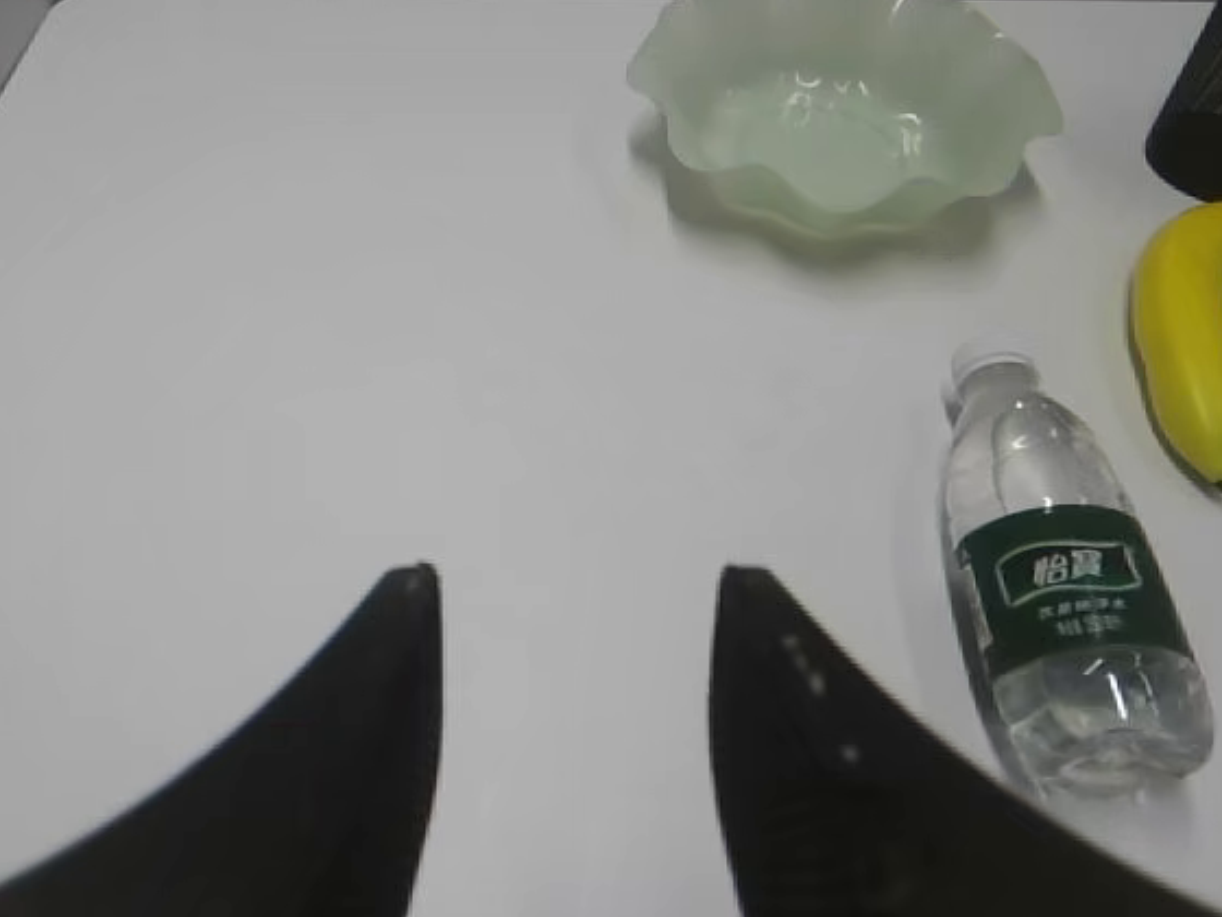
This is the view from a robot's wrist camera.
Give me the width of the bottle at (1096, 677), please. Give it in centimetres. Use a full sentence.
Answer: In reality, the bottle at (1096, 677) is 6.2 cm wide.
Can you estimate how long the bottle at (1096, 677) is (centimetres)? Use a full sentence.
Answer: The span of the bottle at (1096, 677) along its longest direction is 17.6 cm.
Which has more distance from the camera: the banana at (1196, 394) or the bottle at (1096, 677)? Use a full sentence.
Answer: Seen from the camera, of the bottle at (1096, 677) and the banana at (1196, 394) the further one is the banana.
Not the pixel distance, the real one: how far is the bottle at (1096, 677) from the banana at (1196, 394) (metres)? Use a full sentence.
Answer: As the crow flies, the bottle at (1096, 677) to the banana at (1196, 394) is 0.167 m.
